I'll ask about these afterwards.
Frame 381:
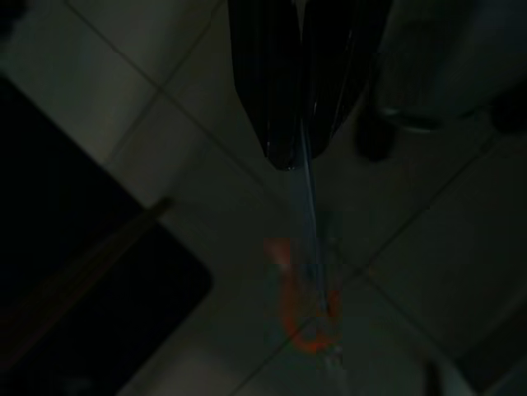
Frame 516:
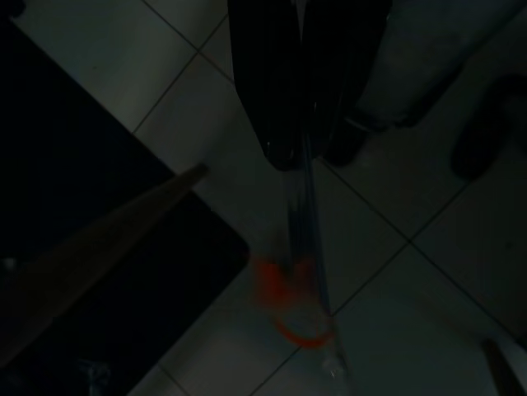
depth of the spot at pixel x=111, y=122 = 70.8cm
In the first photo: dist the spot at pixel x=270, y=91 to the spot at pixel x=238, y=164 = 64.9cm
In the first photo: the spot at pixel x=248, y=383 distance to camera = 82.6cm
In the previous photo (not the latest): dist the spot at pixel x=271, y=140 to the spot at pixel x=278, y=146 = 0.3cm
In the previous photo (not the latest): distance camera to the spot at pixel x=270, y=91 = 7.6cm
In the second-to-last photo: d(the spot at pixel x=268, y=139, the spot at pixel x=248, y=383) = 88.4cm
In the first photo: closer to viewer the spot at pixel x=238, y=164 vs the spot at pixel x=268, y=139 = the spot at pixel x=268, y=139
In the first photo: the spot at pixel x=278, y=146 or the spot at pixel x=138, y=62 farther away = the spot at pixel x=138, y=62
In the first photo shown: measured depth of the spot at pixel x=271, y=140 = 8.9cm
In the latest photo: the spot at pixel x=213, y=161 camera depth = 68.0cm
